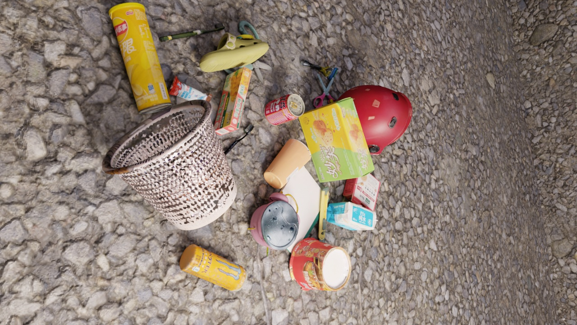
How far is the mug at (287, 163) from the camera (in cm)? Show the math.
Edge pixels: (303, 143), (271, 186)
Physical size parallel to the image plane ≈ 13.9 cm
Size in pixels = √((303 - 271)² + (186 - 143)²) = 54 px
Focal length ≈ 410 px
Depth = focal length × physical size / size in pixels = 410 × 13.9 / 54 = 105.5 cm
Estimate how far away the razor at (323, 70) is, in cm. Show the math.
Edge pixels: (300, 63), (337, 72)
Physical size parallel to the image plane ≈ 11.3 cm
Size in pixels = √((337 - 300)² + (72 - 63)²) = 38 px
Depth = focal length × physical size / size in pixels = 410 × 11.3 / 38 = 121.9 cm
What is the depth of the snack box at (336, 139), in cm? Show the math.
Edge pixels: (325, 105), (349, 179)
Physical size parallel to the image plane ≈ 21.4 cm
Size in pixels = √((349 - 325)² + (179 - 105)²) = 78 px
Depth = focal length × physical size / size in pixels = 410 × 21.4 / 78 = 112.5 cm
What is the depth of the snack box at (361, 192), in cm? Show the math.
Edge pixels: (370, 173), (362, 206)
Physical size parallel to the image plane ≈ 10.4 cm
Size in pixels = √((370 - 362)² + (206 - 173)²) = 34 px
Depth = focal length × physical size / size in pixels = 410 × 10.4 / 34 = 125.4 cm
